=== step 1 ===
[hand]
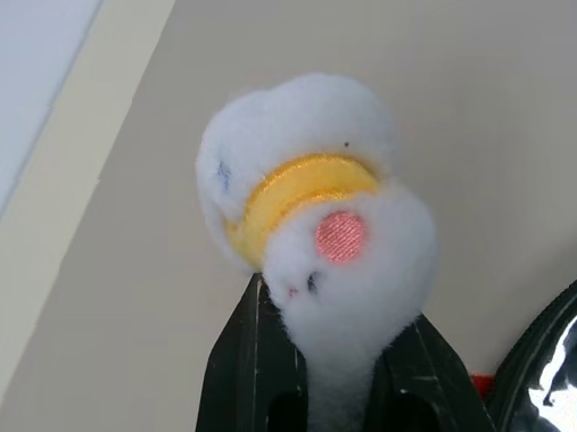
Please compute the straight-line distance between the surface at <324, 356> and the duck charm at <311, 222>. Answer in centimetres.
2.0
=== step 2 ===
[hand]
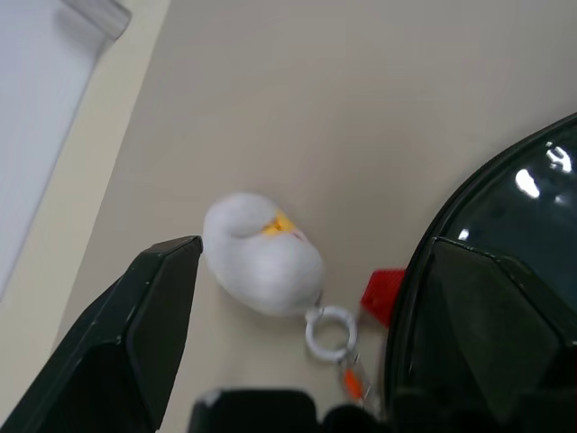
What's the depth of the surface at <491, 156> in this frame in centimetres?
13.9
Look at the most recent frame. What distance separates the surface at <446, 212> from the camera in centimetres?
14.2
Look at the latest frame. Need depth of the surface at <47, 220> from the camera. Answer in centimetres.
47.7
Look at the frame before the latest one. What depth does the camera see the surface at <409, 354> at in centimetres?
6.5
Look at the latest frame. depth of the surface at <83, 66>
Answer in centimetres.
56.0
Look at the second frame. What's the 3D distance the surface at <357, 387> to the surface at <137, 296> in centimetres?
10.4
